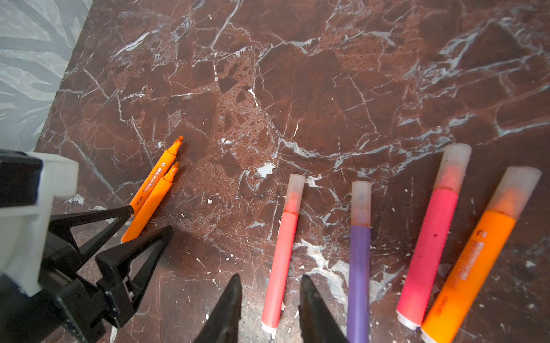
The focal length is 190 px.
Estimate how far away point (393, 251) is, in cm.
15.9
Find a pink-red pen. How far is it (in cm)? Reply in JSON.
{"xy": [281, 252], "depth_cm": 17.8}
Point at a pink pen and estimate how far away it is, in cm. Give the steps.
Pixel: (431, 246)
Edge pixels: (406, 326), (459, 143)
Span in pixels = √((459 − 406)² + (326 − 143)²) = 191 px
True span ≈ 13.3 cm
Depth = focal length × true span / span in pixels = 190 × 13.3 / 191 = 13.2 cm
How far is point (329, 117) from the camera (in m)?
0.201
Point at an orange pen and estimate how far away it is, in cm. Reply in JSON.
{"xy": [473, 270], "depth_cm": 13.0}
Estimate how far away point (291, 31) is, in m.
0.241
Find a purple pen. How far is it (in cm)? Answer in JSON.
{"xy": [359, 267], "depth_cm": 15.4}
